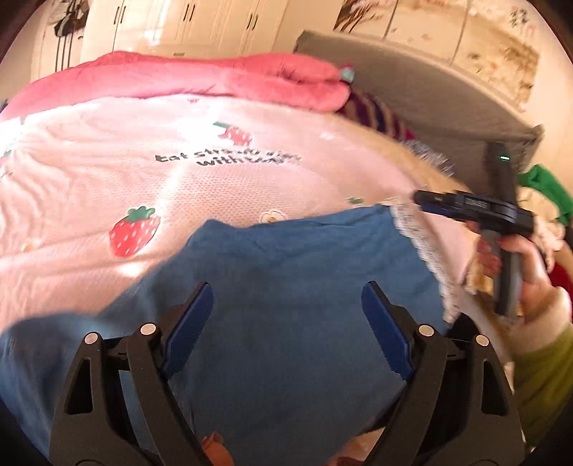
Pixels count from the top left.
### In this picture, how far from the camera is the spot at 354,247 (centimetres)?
23.2 centimetres

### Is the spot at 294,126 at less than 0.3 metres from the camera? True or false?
false

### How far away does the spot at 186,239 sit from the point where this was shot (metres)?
0.196 metres

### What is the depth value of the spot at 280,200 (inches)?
11.0 inches

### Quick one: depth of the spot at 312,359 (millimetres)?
137 millimetres

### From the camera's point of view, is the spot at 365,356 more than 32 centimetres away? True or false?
false

